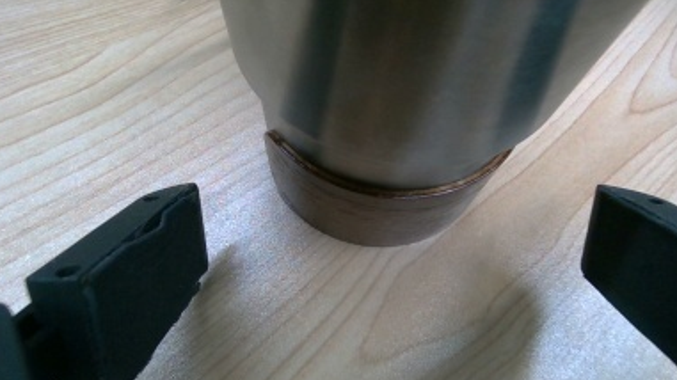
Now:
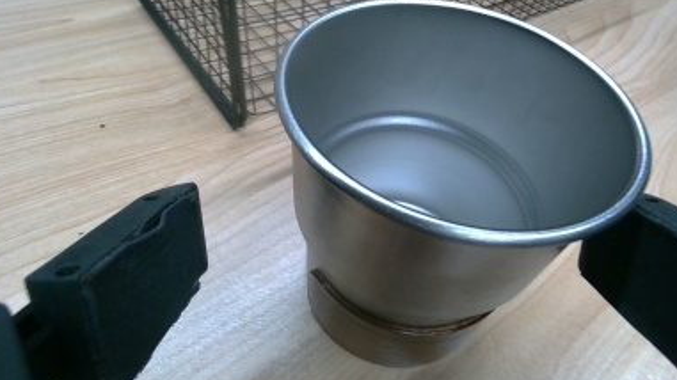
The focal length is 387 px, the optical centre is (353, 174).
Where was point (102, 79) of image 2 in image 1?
out of view
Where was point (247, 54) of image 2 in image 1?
out of view
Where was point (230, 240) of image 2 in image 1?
[173, 116]
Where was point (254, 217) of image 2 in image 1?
[202, 89]
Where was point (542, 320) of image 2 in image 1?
[544, 188]
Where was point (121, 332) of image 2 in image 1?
on the gripper
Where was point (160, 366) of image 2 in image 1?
hidden
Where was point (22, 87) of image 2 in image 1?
out of view
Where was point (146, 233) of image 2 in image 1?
on the gripper
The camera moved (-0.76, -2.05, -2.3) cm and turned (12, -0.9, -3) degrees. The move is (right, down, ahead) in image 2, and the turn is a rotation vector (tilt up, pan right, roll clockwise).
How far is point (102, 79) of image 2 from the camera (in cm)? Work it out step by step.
Same point in image 1: out of view, so can't triangulate
Depth: about 19.8 cm
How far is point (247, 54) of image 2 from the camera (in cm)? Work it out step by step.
Same point in image 1: out of view, so can't triangulate
Depth: about 22.5 cm
